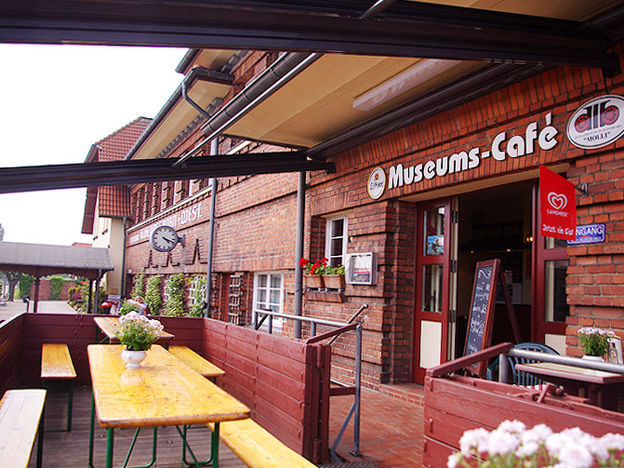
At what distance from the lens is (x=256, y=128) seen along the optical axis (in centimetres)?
765

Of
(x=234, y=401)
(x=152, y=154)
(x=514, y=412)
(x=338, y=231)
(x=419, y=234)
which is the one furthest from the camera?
(x=152, y=154)

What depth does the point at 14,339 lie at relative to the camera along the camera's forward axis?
6242mm

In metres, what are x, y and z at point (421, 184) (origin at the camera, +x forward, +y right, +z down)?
(6.52, 1.33, -0.60)

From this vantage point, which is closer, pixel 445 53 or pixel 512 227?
pixel 445 53

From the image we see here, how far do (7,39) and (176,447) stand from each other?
12.0 feet

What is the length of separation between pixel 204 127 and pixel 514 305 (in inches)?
211

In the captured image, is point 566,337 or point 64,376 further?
point 64,376

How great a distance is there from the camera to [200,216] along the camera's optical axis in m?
15.1

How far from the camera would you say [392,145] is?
274 inches

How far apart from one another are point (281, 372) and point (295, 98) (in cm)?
327

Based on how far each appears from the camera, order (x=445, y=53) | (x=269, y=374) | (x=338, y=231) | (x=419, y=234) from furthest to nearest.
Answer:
(x=338, y=231) → (x=419, y=234) → (x=269, y=374) → (x=445, y=53)

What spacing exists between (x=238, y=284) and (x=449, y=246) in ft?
20.6

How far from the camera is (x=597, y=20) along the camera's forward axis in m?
4.06

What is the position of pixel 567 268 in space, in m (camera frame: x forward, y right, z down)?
(5.01, 2.41, 0.32)

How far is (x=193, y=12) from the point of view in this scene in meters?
3.41

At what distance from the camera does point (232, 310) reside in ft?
40.5

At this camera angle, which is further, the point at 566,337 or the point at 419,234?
the point at 419,234

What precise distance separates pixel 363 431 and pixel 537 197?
3056mm

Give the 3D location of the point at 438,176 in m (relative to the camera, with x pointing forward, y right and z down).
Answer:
(6.23, 1.47, -0.67)

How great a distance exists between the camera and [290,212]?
9696mm

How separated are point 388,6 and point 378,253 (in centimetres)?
403

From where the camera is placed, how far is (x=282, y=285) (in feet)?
33.8
